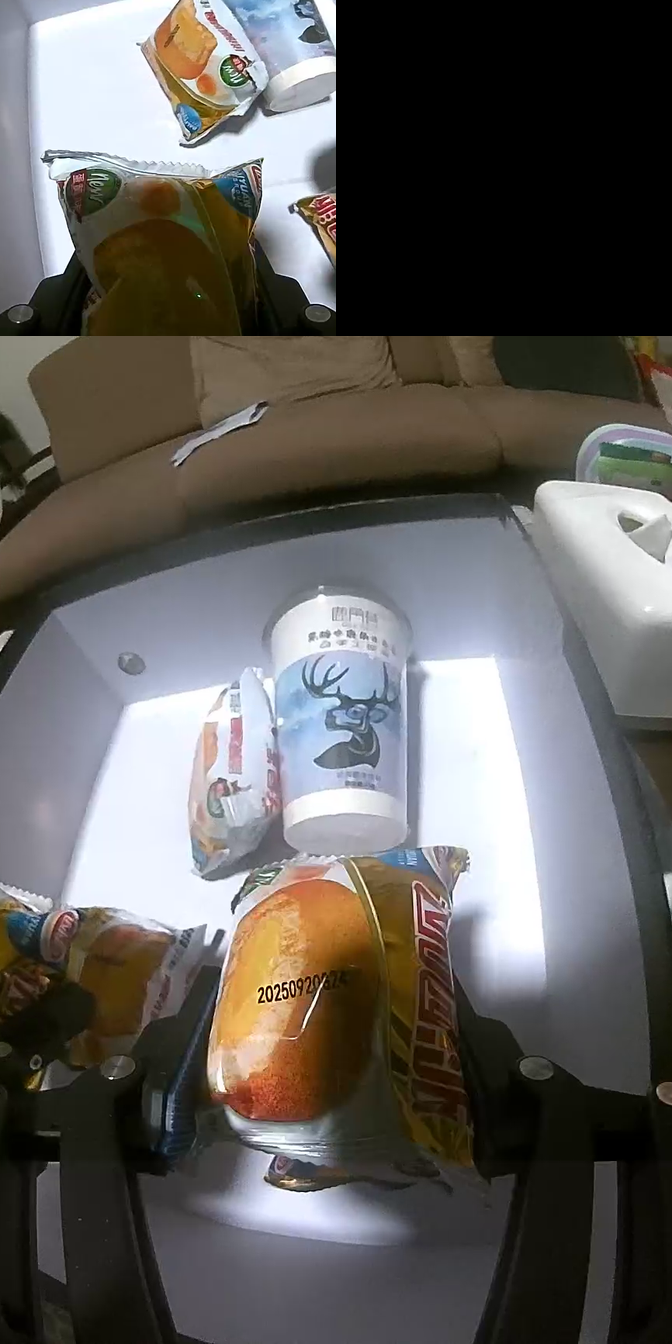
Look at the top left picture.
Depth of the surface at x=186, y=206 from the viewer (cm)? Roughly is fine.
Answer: Roughly 9cm.
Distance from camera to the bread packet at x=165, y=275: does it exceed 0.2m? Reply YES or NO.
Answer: NO.
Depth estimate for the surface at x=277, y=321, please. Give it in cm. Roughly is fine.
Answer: Roughly 8cm.
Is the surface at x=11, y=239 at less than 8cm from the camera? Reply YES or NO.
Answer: NO.
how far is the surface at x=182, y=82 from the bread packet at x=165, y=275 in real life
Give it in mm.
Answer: Roughly 144mm.
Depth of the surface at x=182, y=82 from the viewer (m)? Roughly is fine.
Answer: Roughly 0.20m.
